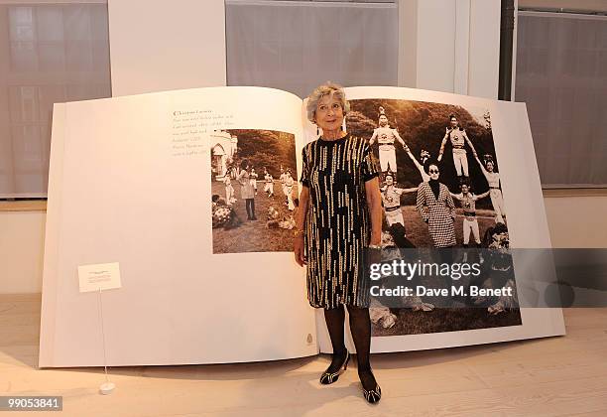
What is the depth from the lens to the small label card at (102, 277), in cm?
226.6
